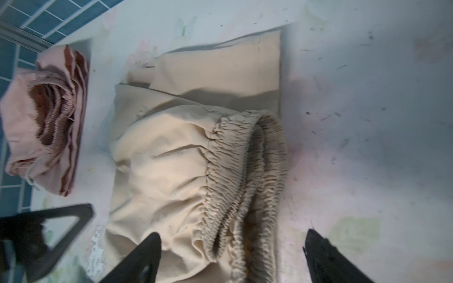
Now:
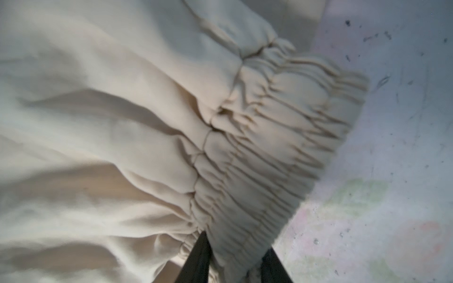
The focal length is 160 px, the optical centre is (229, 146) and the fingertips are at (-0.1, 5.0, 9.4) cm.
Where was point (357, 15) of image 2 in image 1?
[312, 108]
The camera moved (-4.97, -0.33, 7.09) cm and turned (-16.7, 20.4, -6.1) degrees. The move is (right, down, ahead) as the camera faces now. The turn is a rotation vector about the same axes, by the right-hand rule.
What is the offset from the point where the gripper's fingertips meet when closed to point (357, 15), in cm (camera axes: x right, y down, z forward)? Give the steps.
In image 1: (312, 108)
Lens distortion: small
Corrected for the turn = (312, 108) rotated by (16.7, -20.4, 6.1) degrees = (259, 68)
Parallax in x = 259 - 357 = -98 px
Pixels from centre = 259 - 229 = 30 px
Depth = (focal length * move right - pixels from centre * move ahead) / parallax = (160 * (-4.97) - 30 * 7.09) / (-98) = (-795.2 - 212.7) / (-98) = -1007.9 / (-98) = 10.3 cm
Right of the camera ≈ 8.2 cm
Down from the camera ≈ -7.9 cm
From the fingertips = (right, down, depth) - fingertips = (8.2, -7.9, 10.3) - (-0.1, 5.0, 9.4) = (8.3, -12.9, 0.9) cm
Between the fingers? no
